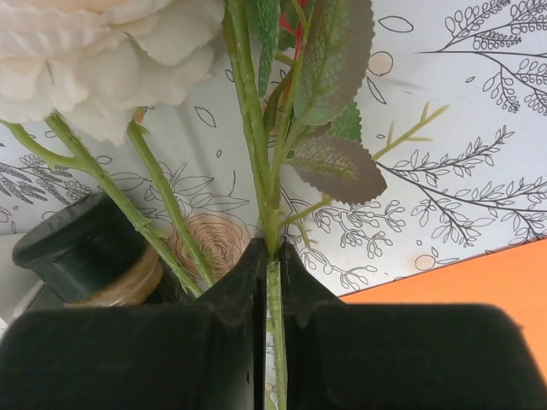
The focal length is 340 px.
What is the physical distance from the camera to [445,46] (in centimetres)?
10.9

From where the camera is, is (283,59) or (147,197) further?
(147,197)

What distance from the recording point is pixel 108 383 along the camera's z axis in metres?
0.029

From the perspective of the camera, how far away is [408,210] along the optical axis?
13.9 cm

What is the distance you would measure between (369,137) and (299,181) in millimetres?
32

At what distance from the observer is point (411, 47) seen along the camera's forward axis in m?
0.110

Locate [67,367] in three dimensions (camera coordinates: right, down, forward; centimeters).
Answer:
(-1.8, 1.5, 3.0)

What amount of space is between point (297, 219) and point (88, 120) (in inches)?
3.37

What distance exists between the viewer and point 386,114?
0.396 feet

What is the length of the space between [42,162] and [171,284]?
74 millimetres

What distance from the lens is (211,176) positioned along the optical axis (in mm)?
137

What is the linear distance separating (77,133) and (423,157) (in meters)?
0.134

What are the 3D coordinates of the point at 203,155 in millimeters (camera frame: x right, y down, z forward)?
(-26, -20, 133)

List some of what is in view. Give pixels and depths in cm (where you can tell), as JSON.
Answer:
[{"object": "leaves", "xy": [338, 162]}, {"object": "cream-white rose", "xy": [85, 51], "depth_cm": 7.6}]

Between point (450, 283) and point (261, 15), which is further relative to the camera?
point (450, 283)

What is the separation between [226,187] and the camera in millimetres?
139

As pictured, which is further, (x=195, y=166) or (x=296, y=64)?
(x=195, y=166)

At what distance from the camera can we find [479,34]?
0.350 feet
